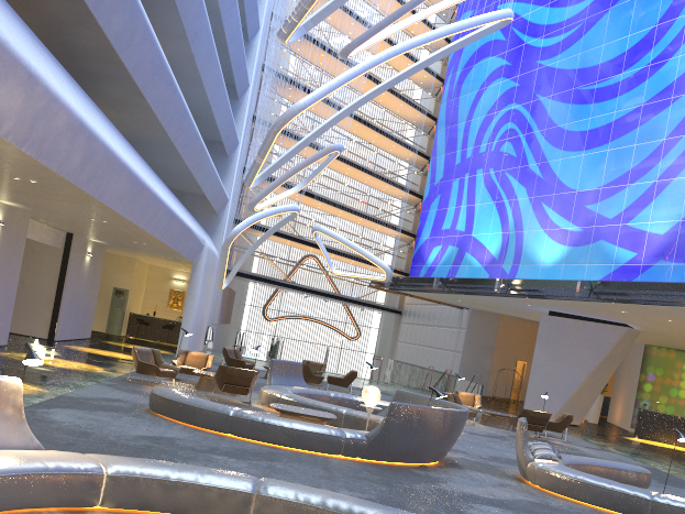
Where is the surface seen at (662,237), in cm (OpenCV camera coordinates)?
(937, -55, 2956)

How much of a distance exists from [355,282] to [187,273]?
14.7 m

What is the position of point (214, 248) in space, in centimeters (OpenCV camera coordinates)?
(-552, -38, 4195)

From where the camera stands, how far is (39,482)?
7.54 meters

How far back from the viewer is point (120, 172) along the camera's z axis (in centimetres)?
1772

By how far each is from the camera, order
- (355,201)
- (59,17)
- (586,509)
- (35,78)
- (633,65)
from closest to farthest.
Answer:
(35,78), (586,509), (59,17), (633,65), (355,201)

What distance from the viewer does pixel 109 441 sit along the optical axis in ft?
39.3

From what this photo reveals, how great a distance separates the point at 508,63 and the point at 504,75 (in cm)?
50

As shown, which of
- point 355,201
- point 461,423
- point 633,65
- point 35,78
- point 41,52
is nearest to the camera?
point 35,78

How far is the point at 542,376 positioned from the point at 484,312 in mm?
13268

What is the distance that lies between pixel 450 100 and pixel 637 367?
47.3 feet

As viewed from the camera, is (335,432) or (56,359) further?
(56,359)

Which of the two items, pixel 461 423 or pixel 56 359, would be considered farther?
pixel 56 359

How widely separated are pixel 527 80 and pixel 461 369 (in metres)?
16.8

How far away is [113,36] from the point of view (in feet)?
53.9

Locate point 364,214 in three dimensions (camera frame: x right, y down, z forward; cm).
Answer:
(128, -254, 5890)

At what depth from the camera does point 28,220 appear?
80.9 ft

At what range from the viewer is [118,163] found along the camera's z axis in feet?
56.4

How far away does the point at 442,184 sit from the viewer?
44.5m

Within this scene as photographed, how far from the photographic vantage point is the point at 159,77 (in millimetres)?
20573

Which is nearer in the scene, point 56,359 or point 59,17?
point 59,17

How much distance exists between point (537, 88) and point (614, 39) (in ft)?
15.0

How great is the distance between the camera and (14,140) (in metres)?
12.0
